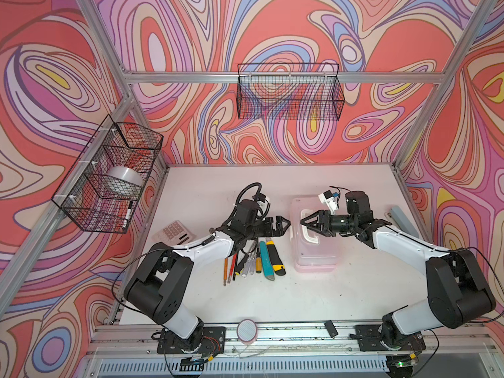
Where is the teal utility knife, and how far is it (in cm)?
(268, 269), 88.9 cm
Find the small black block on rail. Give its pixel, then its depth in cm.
(332, 331), 76.1 cm
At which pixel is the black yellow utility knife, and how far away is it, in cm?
(277, 266), 88.9 cm
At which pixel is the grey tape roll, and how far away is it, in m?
(123, 173), 0.755 m
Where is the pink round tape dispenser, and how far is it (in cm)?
(247, 331), 71.5 cm
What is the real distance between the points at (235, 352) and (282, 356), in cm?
14.1
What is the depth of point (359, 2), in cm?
78.1
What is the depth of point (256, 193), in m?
0.786
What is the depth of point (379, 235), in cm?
62.8
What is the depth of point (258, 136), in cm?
116.3
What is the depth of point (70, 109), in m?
0.693
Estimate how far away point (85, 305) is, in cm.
73.8
